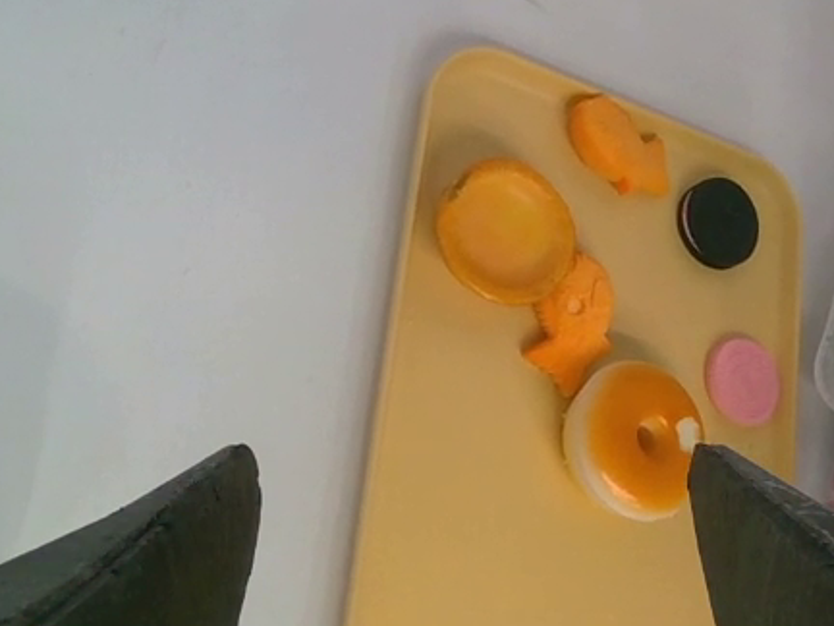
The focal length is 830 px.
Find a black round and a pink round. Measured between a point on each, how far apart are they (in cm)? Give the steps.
Black round: pixel (715, 207), depth: about 42.4 cm
Pink round: pixel (742, 379), depth: about 42.1 cm
Gap in the image plane: about 8.9 cm
Depth gap = 42.4 - 42.1 = 0.3 cm
Straight-line distance = sqrt(gap in the image plane^2 + depth gap^2) = sqrt(8.9^2 + 0.3^2) = 8.9 cm
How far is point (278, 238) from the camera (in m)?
0.329
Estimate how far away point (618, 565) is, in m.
0.375
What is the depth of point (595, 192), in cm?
40.3
